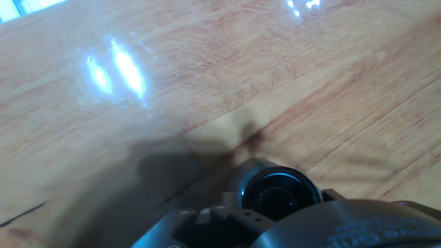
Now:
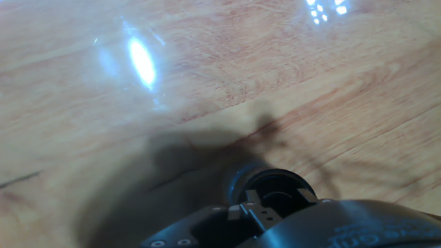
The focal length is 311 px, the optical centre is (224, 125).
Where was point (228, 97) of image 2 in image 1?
[225, 103]
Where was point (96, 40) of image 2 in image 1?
[87, 60]
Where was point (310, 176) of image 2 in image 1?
[312, 172]
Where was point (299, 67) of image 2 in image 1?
[291, 65]
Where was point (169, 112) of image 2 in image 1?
[169, 125]
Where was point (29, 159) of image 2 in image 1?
[32, 190]
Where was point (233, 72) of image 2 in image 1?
[228, 78]
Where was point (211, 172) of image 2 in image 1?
[217, 179]
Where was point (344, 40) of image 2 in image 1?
[330, 34]
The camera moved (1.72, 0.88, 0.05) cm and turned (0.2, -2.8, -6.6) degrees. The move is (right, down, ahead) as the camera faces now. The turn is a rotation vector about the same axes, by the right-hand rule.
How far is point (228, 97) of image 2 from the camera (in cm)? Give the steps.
Match in image 1: (225, 103)
Lens distortion: small
Without the rotation = (225, 103) rotated by (-0.2, 2.8, 6.6) degrees = (243, 105)
Disparity in x = 243 - 228 = 15 px
Pixels from centre = 243 - 224 = 19 px
Depth = (focal length · move right - pixels from centre · move ahead) / disparity = (311 · 1.72 - 19 · 0.05) / 15 = (534.92 - 0.95) / 15 = 533.97 / 15 = 35.6 cm
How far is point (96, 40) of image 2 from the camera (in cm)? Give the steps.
Match in image 1: (87, 60)
Lens distortion: small
Without the rotation = (87, 60) rotated by (-0.2, 2.8, 6.6) degrees = (113, 48)
Disparity in x = 113 - 96 = 17 px
Pixels from centre = 113 - 224 = -111 px
Depth = (focal length · move right - pixels from centre · move ahead) / disparity = (311 · 1.72 - (-111) · 0.05) / 17 = (534.92 - (-5.55)) / 17 = 540.47 / 17 = 31.8 cm
